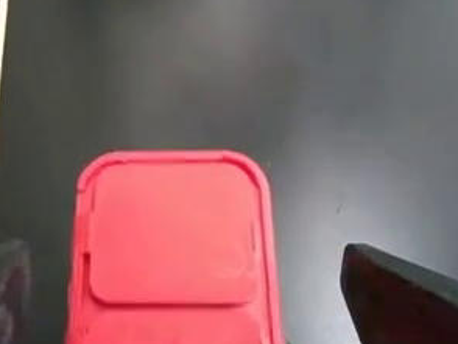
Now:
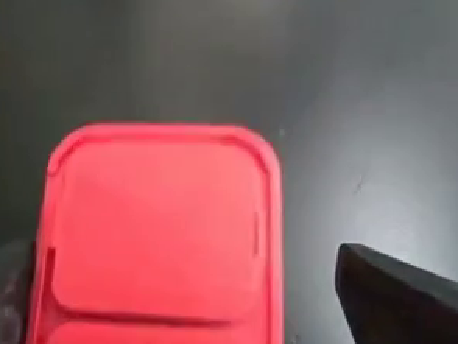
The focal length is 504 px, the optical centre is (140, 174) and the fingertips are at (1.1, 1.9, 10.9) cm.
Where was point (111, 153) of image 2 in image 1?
[132, 173]
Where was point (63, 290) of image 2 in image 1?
[100, 286]
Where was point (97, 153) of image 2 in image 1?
[120, 173]
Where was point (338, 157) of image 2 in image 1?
[318, 183]
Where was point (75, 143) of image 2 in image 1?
[101, 166]
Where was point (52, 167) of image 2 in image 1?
[81, 185]
